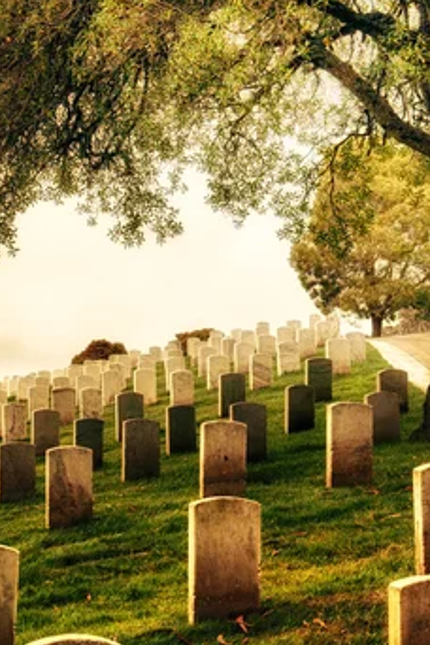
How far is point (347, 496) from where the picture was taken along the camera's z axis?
10193mm

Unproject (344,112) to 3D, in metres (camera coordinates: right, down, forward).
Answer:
(2.11, -3.45, 15.72)

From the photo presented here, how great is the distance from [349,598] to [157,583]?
71.9 inches

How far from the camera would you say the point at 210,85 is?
12590 millimetres

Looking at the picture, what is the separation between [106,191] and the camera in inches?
742

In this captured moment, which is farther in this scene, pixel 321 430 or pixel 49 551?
pixel 321 430

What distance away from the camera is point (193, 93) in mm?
12944

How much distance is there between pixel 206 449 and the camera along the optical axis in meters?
10.6

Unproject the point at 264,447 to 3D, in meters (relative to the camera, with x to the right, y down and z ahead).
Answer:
(0.64, 1.63, 12.41)

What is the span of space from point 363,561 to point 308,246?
33506 mm

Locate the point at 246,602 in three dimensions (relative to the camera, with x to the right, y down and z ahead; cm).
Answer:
(22, 203, 693)

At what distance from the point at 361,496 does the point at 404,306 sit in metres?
31.5

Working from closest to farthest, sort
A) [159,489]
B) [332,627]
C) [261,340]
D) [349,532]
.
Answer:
[332,627] → [349,532] → [159,489] → [261,340]

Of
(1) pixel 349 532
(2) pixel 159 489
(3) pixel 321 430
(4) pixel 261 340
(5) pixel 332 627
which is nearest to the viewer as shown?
(5) pixel 332 627

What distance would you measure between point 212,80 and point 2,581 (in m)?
7.94

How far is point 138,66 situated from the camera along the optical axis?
15047 mm

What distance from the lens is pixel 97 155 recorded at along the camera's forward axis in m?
17.5

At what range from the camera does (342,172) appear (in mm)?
15126

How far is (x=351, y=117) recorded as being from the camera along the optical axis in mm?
15686

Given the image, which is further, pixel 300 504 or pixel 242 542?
pixel 300 504

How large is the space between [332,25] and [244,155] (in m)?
4.13

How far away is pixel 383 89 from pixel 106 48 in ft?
13.7

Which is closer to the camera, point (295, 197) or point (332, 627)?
point (332, 627)
